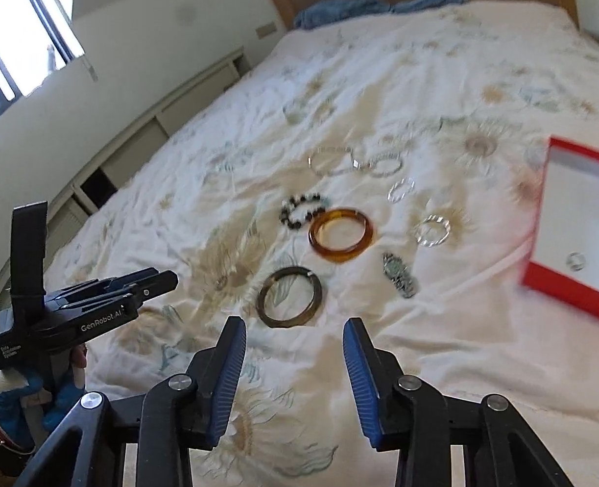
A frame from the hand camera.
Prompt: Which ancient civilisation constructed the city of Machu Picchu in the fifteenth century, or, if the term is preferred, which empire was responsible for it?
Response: The Inca Empire

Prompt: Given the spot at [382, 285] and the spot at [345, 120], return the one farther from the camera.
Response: spot at [345, 120]

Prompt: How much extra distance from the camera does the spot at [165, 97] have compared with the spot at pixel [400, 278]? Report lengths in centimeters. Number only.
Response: 124.6

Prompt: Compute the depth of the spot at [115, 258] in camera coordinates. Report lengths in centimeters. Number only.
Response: 54.0

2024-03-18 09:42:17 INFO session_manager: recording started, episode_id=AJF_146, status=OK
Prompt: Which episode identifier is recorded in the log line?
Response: AJF_146

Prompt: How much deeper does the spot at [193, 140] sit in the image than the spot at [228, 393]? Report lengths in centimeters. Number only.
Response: 80.3

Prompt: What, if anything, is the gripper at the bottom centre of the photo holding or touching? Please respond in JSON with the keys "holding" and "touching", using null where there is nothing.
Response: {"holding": null, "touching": null}

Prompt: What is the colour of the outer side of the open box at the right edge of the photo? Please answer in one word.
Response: Red

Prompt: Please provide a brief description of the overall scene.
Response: Several bracelets, rings and other pieces of jewellery are spread out on a bed with a pale, flower-patterned cover. An open box stands at the right, and a black gripper's open jaws extend into view from the bottom. Another black device, with a blue-gloved hand beside it, is visible at the left.

